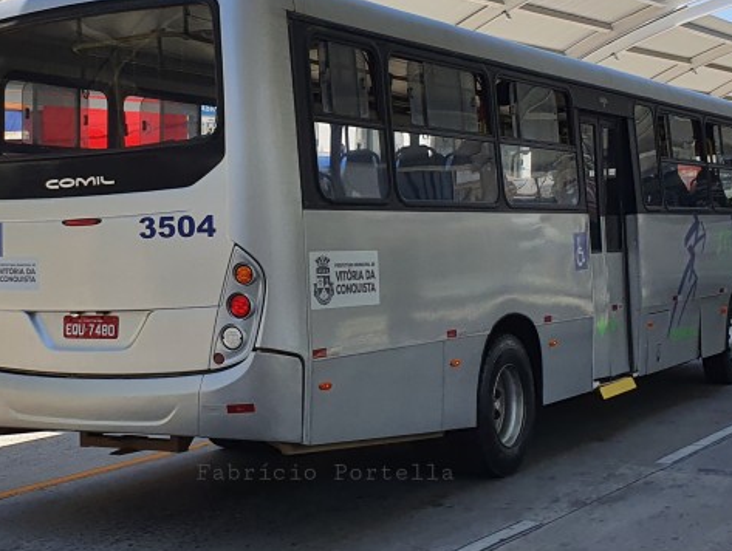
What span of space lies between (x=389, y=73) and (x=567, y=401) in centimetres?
547

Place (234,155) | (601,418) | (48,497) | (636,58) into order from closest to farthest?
(234,155)
(48,497)
(601,418)
(636,58)

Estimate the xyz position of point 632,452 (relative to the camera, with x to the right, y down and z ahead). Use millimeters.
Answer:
(2001, 1331, 8894)

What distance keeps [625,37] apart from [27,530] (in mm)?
25467

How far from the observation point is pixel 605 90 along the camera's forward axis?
32.0 ft

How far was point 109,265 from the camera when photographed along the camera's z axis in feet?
20.8

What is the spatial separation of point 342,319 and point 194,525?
5.06 ft

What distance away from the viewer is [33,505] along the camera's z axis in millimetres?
7385

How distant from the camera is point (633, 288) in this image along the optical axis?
10.1 meters

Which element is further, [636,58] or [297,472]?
[636,58]

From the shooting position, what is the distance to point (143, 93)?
6371 millimetres

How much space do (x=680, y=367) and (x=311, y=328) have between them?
8706 mm

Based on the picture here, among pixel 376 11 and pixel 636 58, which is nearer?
pixel 376 11

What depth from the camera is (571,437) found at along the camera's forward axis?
9563mm

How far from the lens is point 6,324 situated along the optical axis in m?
6.66

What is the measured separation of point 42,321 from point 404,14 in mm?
2881

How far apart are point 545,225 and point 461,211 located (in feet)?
4.17

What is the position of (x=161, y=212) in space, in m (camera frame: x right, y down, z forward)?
(-1.08, -0.33, 6.21)

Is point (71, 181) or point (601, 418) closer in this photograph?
point (71, 181)

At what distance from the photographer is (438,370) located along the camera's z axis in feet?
23.7

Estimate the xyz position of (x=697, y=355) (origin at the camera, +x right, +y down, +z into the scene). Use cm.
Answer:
(322, 77, 1147)

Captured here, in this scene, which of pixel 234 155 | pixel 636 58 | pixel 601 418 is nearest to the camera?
pixel 234 155

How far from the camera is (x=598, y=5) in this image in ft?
90.5
